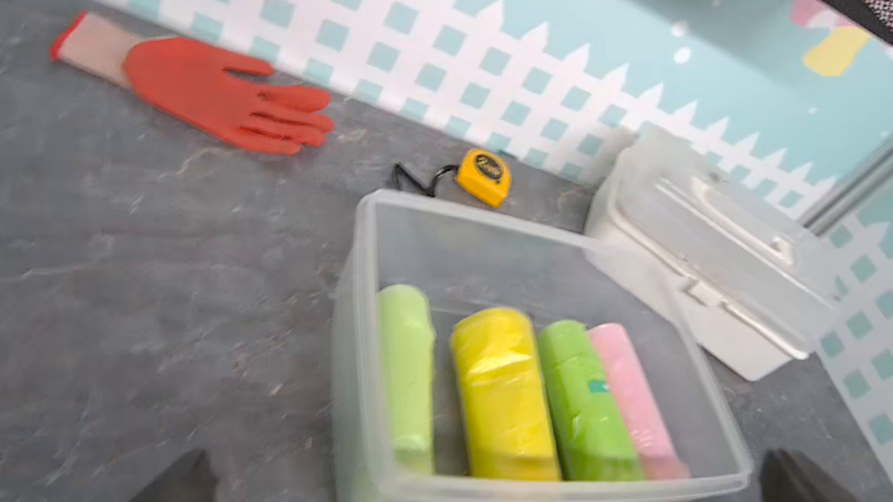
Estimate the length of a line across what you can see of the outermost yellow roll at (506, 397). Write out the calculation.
True size ≈ 5.9 cm
Edge pixels: (462, 406), (544, 391)
Size in the image = sqrt((544 - 462)^2 + (406 - 391)^2) = 83 px
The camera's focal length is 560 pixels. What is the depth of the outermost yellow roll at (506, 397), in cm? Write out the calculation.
Distance from the camera = focal length * true size / size in the image = 560 * 5.9 / 83 = 39.8 cm
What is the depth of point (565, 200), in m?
0.715
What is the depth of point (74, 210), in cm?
37.9
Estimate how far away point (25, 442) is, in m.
0.284
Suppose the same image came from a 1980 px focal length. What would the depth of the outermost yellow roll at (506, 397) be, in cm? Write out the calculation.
Distance from the camera = focal length * true size / size in the image = 1980 * 5.9 / 83 = 140.7 cm
